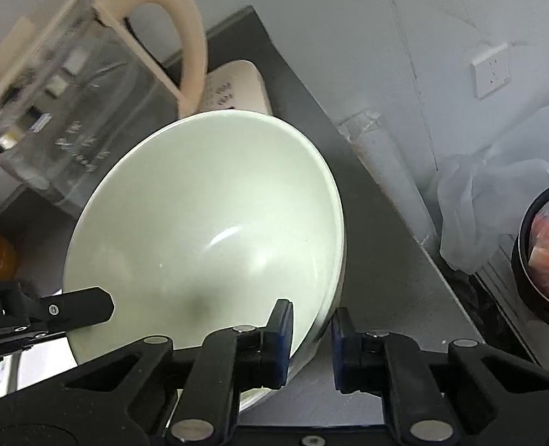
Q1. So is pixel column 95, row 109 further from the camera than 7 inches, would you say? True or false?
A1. True.

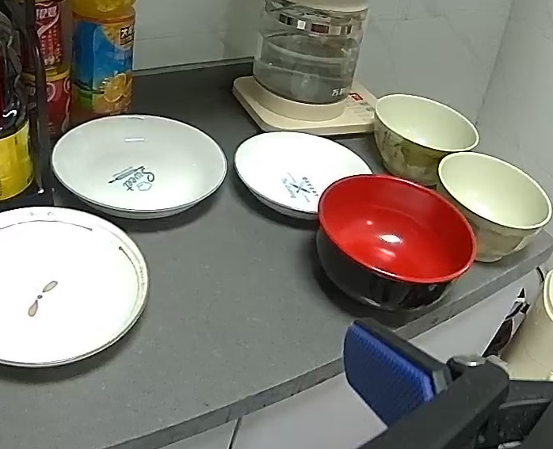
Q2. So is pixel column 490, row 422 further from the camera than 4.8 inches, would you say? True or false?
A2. False.

